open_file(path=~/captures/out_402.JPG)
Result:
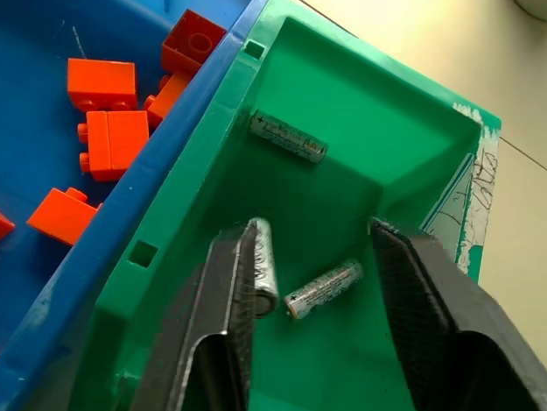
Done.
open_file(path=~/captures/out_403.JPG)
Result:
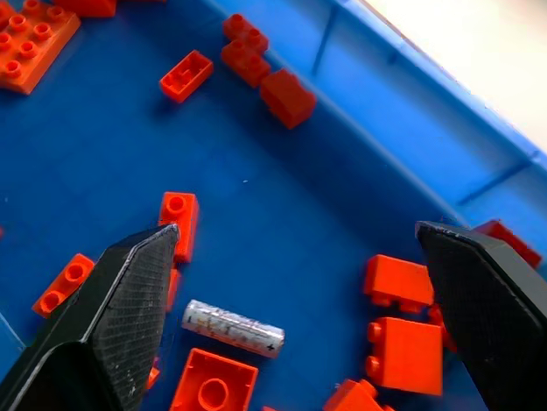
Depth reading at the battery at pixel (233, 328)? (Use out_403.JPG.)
147 mm
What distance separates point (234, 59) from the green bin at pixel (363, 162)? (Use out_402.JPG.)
114 mm
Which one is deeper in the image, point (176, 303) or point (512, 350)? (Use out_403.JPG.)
point (176, 303)
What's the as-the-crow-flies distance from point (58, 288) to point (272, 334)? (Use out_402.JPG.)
105 mm
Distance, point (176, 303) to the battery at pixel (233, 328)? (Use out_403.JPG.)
31 mm
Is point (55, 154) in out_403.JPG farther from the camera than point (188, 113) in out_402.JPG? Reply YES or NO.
YES
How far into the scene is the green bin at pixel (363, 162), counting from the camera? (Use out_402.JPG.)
217 mm
